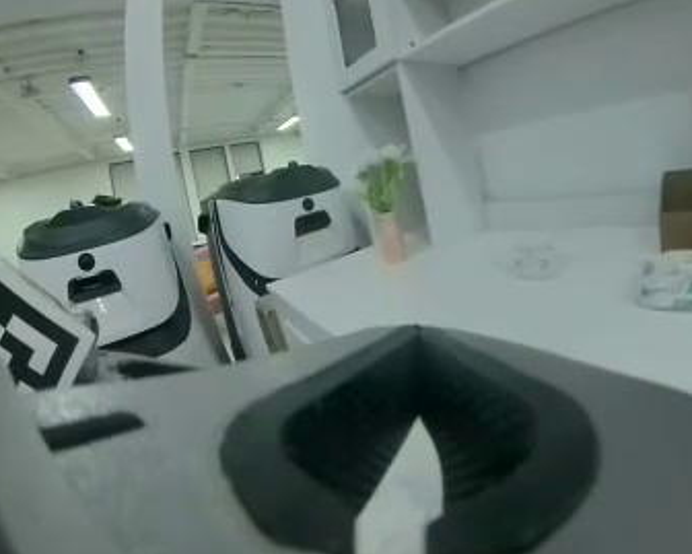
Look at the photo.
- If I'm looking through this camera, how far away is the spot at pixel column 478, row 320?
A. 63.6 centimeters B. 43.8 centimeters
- B. 43.8 centimeters
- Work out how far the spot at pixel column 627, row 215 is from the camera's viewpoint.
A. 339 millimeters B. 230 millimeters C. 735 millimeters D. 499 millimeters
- D. 499 millimeters
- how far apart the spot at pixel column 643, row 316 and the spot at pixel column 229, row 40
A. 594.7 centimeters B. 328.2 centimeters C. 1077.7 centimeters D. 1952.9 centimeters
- B. 328.2 centimeters
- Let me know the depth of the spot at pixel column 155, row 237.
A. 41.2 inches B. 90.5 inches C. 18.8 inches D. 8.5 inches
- A. 41.2 inches
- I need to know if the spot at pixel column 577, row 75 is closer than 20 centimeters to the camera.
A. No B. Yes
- A. No
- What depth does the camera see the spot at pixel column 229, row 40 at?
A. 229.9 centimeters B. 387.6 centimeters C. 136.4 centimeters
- A. 229.9 centimeters
